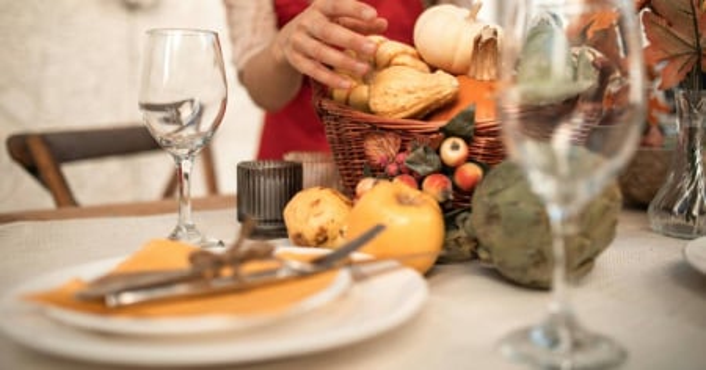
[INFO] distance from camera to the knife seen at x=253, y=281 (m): 0.80
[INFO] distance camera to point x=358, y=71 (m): 1.16
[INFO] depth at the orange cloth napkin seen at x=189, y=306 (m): 0.77
